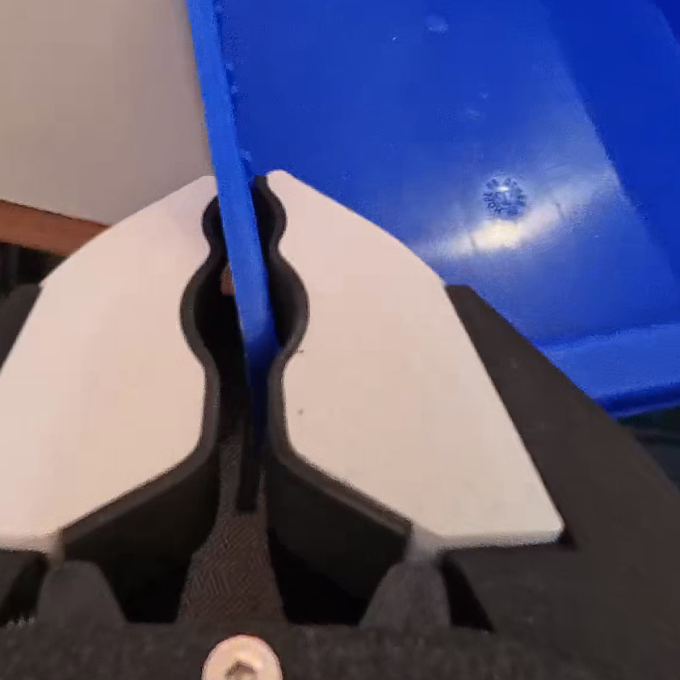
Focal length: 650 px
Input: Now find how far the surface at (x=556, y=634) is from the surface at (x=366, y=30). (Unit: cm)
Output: 22.2cm
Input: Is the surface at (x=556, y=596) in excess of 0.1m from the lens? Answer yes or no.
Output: no
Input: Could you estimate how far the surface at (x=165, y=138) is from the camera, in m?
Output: 0.223m
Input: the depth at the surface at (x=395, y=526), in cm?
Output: 6.9cm
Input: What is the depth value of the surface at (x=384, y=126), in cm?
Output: 22.4cm
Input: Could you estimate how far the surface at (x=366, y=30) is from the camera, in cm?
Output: 23.3cm
